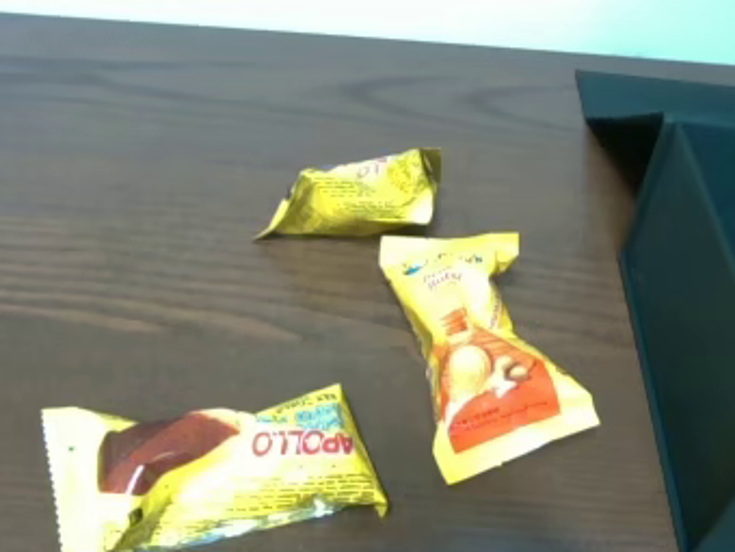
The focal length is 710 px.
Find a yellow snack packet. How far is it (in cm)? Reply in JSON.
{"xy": [212, 475], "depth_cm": 23.9}
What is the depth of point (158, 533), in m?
0.239
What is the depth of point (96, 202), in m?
0.384
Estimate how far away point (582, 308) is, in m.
0.346
